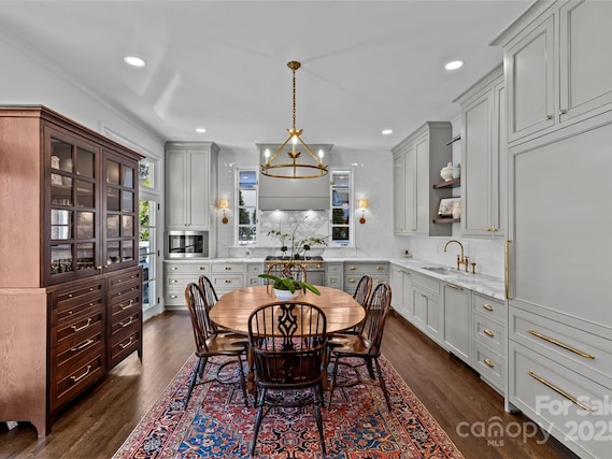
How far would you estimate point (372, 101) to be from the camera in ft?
12.2

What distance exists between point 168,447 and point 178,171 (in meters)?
4.35

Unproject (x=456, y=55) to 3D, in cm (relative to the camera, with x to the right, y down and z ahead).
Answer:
(126, -146, 274)

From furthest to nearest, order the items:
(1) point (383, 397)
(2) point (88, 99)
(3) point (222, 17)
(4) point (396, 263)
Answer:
(4) point (396, 263) → (2) point (88, 99) → (1) point (383, 397) → (3) point (222, 17)

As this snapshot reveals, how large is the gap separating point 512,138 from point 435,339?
2.45 meters

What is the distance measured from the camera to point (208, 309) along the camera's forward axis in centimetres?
293

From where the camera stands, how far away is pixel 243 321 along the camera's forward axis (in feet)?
7.66

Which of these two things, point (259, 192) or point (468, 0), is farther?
point (259, 192)

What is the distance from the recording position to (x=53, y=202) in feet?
7.40

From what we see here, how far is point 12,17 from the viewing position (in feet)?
7.24

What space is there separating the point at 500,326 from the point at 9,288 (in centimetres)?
357

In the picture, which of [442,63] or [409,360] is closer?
[442,63]

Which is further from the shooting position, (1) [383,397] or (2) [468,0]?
(1) [383,397]

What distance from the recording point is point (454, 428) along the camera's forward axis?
89.8 inches

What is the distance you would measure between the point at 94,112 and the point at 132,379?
2.76m

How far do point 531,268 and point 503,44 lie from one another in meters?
1.68

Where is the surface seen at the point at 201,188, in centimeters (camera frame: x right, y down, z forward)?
(-176, -69, 548)

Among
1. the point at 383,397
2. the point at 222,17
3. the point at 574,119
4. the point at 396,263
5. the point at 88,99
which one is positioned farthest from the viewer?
the point at 396,263

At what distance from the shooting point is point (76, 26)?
2311mm

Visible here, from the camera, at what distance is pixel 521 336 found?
7.48 feet

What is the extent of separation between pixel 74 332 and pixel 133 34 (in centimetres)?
227

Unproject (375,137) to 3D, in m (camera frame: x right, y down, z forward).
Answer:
(1.10, -1.46, 5.17)

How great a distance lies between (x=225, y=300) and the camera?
2.97m
